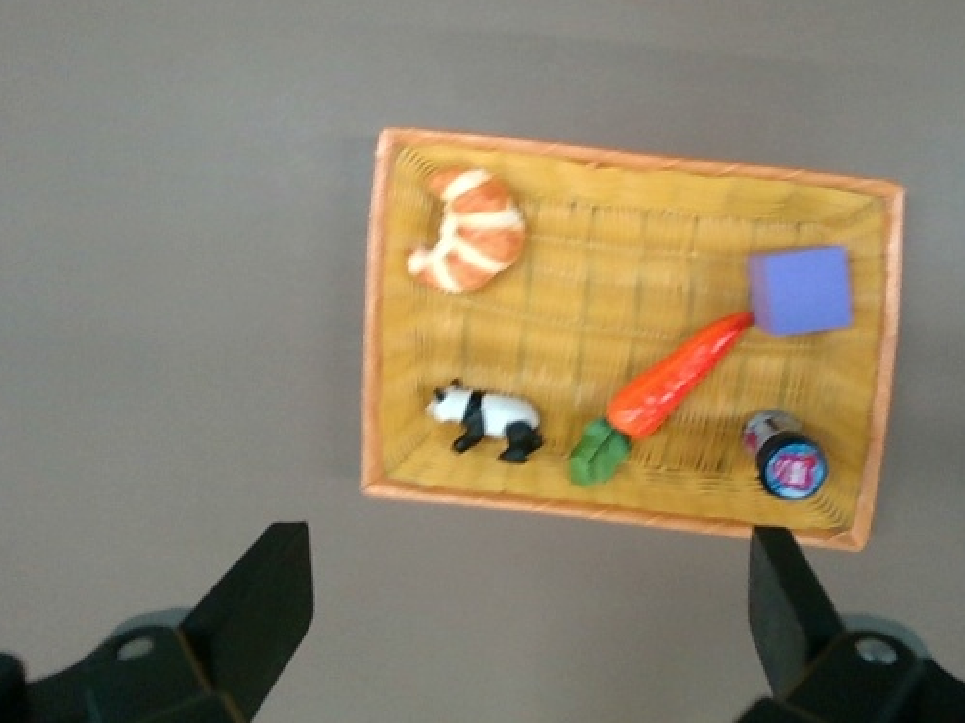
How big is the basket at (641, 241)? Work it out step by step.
Real size ≈ 39.9 cm
Opposite edges: (365, 308), (892, 367)
Apparent size = √((892 - 365)² + (367 - 308)²) = 530 px
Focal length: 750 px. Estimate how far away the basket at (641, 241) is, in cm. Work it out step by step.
Depth = focal length · real size / apparent size = 750 · 39.9 / 530 = 56.5 cm
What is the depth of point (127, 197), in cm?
63.0
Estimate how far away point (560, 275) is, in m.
0.62
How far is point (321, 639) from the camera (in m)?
0.65
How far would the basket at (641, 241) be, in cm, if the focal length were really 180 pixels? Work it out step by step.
Depth = focal length · real size / apparent size = 180 · 39.9 / 530 = 13.6 cm
